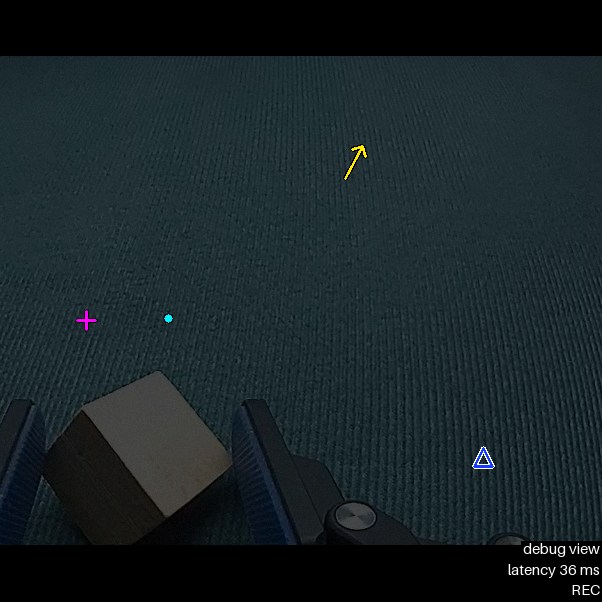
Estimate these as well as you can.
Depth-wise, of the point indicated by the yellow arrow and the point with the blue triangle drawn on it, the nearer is the point with the blue triangle drawn on it.
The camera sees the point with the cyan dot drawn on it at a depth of 15.8 cm.
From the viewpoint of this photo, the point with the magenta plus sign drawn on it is 15.6 cm away.
